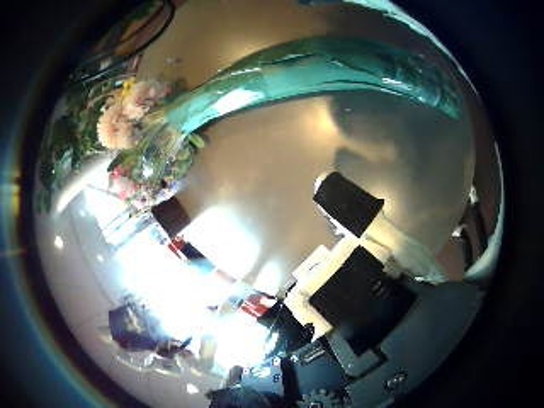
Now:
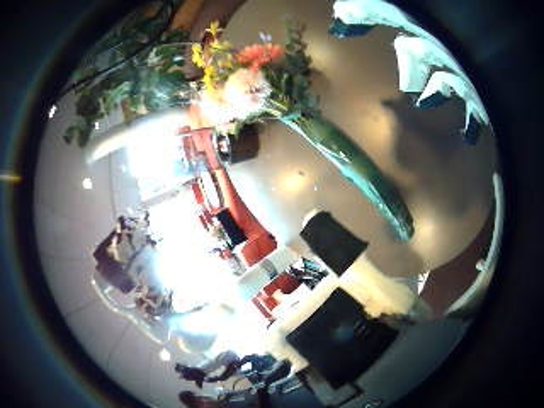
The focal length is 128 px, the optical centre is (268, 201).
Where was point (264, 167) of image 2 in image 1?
[199, 233]
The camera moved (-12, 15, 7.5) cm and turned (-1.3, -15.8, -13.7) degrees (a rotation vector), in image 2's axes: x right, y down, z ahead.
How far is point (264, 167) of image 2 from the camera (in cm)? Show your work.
In image 1: (199, 233)
Lens distortion: too large to triangulate
Depth ≈ 36.2 cm
